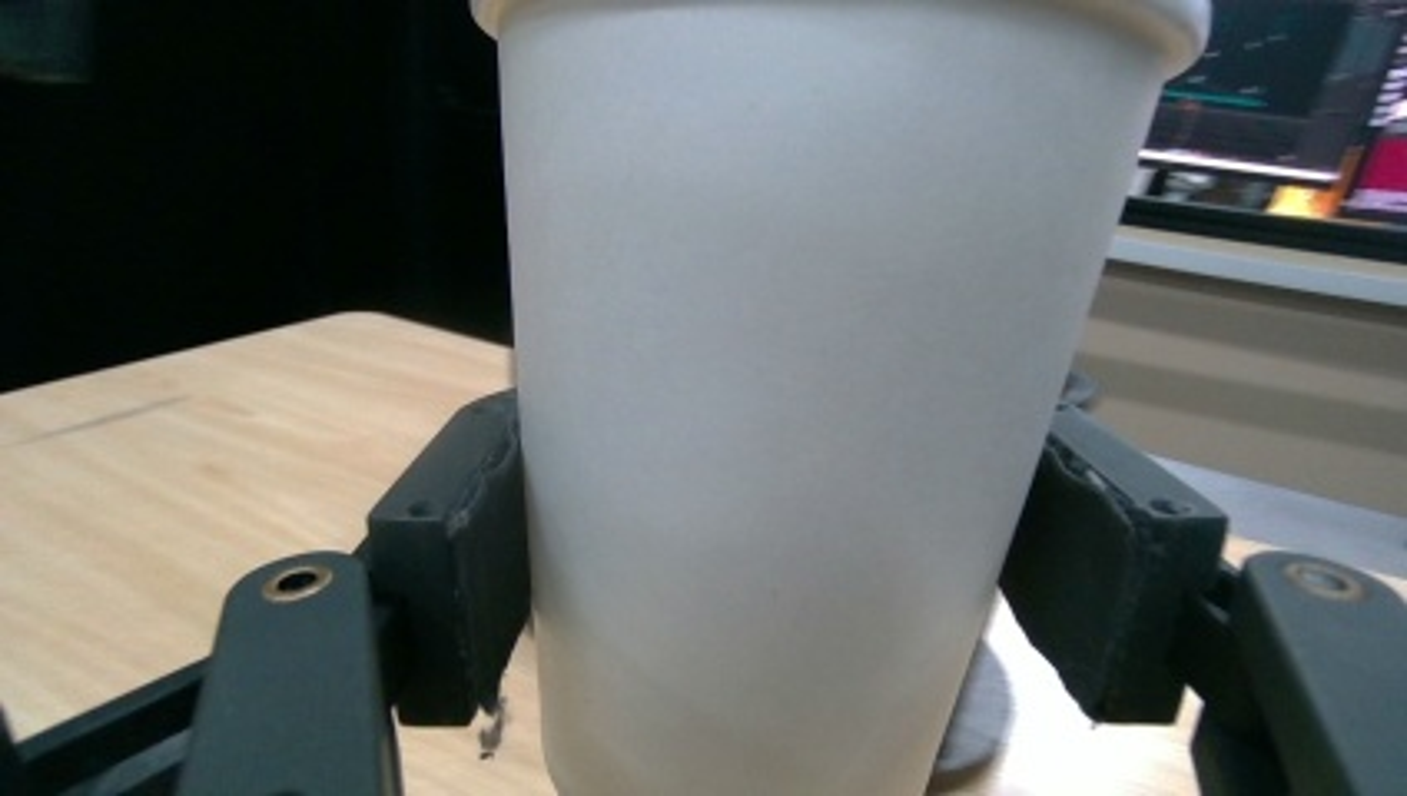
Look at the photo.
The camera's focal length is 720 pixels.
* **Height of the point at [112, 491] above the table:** 0.000 m
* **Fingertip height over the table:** 0.142 m
